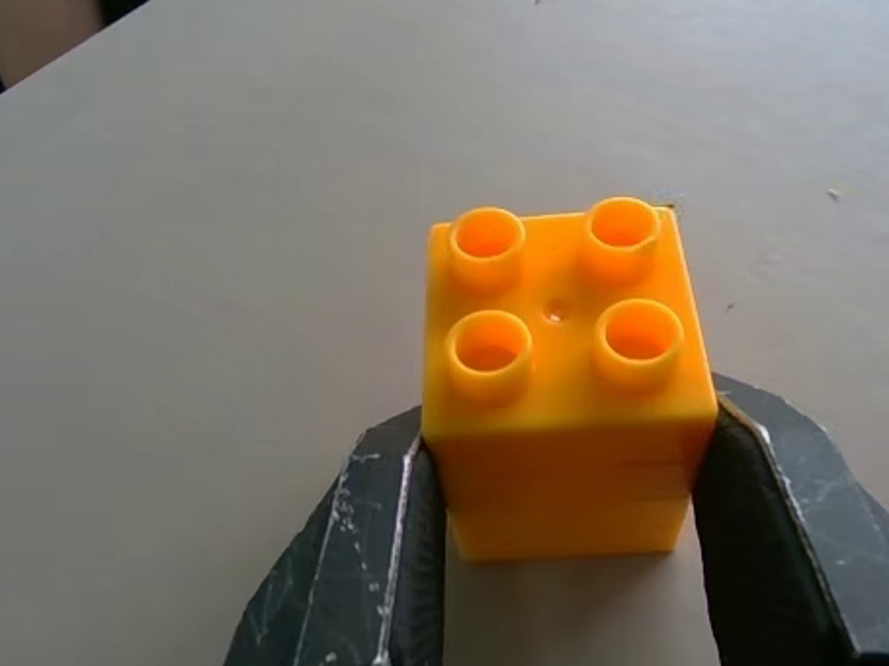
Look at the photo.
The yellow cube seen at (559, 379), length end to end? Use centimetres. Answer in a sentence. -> The longest visible dimension of the yellow cube seen at (559, 379) is 4.4 centimetres.
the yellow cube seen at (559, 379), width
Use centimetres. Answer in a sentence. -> The yellow cube seen at (559, 379) measures 3.1 centimetres across.
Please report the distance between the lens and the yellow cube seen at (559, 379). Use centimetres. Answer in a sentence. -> The yellow cube seen at (559, 379) sits 8.5 centimetres from the camera.
